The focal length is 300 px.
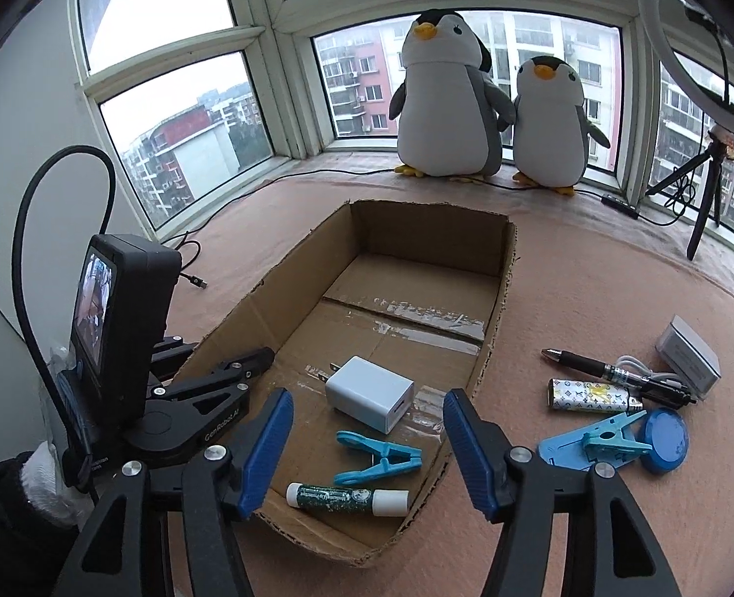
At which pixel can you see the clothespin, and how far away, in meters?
[381, 458], 0.156 meters

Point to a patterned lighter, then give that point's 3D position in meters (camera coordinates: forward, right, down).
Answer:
(592, 394), at (0.161, 0.157, 0.064)

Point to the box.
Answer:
[499, 289]

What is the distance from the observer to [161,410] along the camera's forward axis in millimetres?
121

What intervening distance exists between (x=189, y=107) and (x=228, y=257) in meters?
0.403

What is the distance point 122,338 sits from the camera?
92 mm

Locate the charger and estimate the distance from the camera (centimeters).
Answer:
[371, 399], 17.3 centimeters

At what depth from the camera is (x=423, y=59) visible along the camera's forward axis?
13.49 inches

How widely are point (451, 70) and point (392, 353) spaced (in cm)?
40.1

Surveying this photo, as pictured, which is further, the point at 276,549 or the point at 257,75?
the point at 257,75

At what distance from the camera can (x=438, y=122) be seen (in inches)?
15.75

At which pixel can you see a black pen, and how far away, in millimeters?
[587, 362], 177 millimeters

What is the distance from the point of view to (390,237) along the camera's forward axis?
0.999ft

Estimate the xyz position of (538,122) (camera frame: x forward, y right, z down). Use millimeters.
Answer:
(334, 245, -258)

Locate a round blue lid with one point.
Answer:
(666, 441)

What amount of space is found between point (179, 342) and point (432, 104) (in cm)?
44.7

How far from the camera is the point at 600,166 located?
39.4 centimetres

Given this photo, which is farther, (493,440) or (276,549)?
(276,549)

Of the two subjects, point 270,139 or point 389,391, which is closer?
point 389,391

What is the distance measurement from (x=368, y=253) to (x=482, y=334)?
0.508 ft

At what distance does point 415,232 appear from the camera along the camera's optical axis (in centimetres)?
28.6

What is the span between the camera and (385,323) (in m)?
0.253

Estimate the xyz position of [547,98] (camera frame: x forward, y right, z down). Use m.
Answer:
(0.300, 0.249, -0.283)
